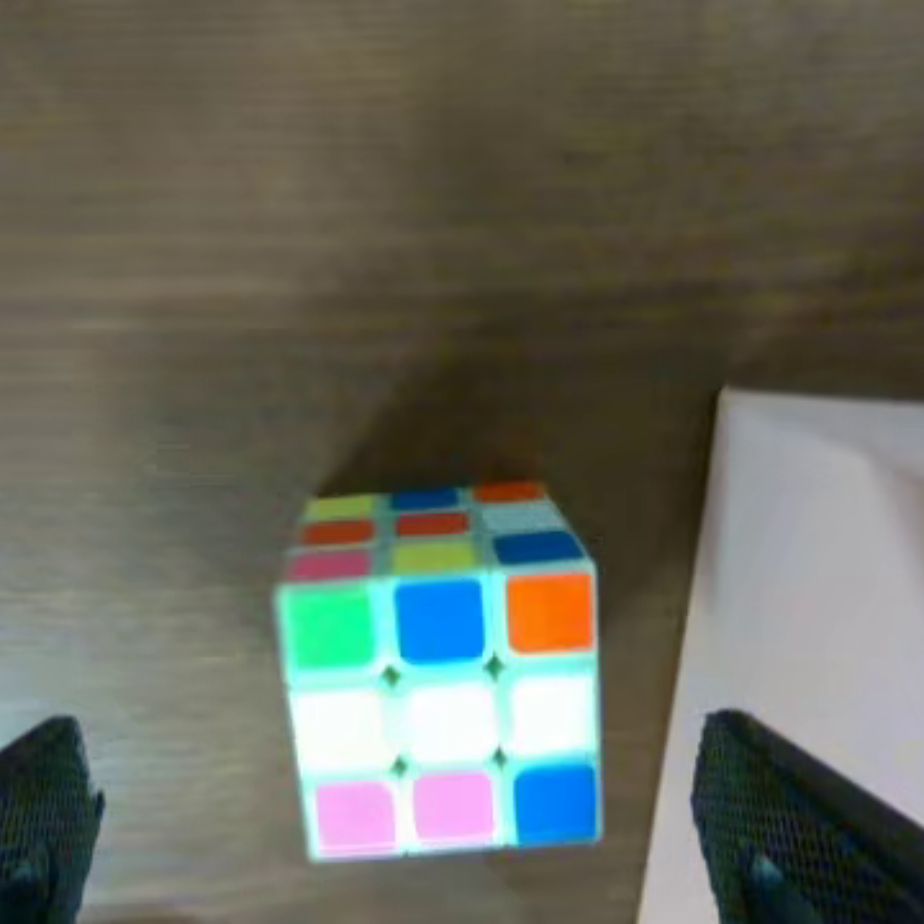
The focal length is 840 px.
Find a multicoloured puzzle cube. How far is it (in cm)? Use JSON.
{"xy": [437, 619], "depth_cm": 15.1}
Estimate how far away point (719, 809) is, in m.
0.091
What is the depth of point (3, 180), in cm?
18.8
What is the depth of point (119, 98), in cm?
18.5
